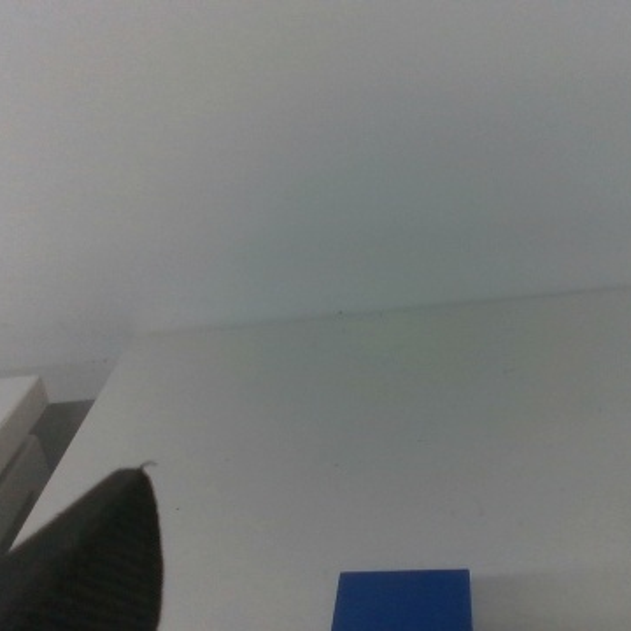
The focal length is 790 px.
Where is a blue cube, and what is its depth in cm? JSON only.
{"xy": [404, 598], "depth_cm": 29.3}
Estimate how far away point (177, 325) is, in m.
0.651
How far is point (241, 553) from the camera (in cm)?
40.7
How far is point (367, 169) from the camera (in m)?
0.594
